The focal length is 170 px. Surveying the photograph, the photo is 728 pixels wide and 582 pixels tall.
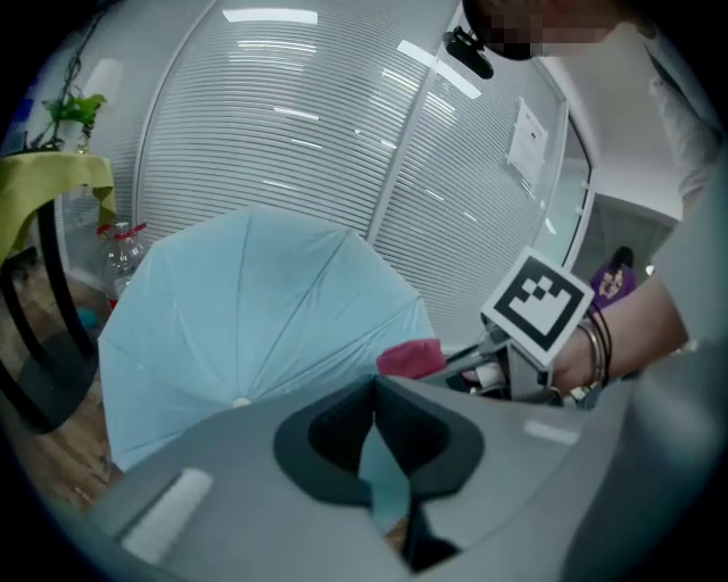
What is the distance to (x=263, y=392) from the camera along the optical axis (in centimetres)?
15.9

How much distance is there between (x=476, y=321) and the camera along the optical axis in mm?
1191

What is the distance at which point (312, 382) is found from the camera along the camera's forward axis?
195 mm

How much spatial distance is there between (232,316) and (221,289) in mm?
52

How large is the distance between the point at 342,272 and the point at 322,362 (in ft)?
0.557

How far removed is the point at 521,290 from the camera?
0.102 metres

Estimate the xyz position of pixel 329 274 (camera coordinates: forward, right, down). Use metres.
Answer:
(0.303, -0.067, -0.028)

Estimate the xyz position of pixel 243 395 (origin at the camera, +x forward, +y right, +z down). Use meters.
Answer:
(0.147, -0.134, 0.115)

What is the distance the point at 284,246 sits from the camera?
0.295 meters

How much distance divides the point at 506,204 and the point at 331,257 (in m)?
1.133

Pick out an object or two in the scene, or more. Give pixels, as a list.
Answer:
- blue fabric (383, 483)

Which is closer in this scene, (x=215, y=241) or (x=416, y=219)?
(x=215, y=241)

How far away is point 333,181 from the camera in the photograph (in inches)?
23.50

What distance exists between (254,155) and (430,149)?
0.720 metres

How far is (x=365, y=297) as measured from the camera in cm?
31.9

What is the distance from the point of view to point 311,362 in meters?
0.208

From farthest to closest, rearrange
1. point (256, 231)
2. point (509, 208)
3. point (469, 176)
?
point (509, 208) > point (469, 176) > point (256, 231)

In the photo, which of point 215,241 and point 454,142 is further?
point 454,142
